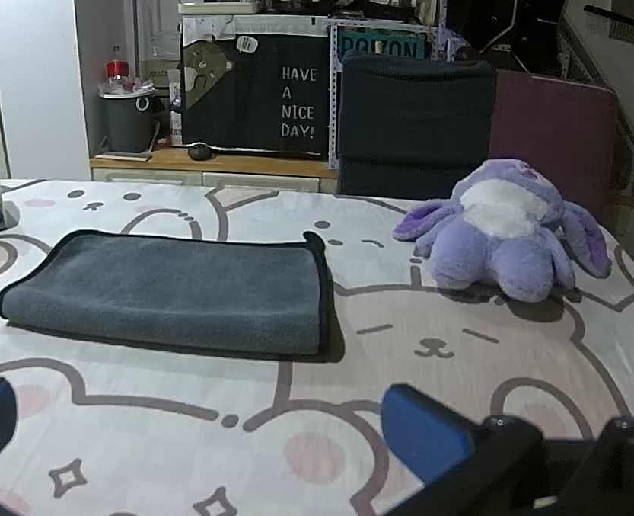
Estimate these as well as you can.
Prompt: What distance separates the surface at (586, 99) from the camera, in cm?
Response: 181.1

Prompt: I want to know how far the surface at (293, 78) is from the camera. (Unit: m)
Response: 2.151

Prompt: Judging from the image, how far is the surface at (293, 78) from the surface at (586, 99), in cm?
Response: 112.7

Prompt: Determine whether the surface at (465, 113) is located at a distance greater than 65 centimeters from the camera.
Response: Yep.

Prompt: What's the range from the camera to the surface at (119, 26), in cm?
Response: 235.0

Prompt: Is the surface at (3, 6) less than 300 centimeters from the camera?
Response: Yep.

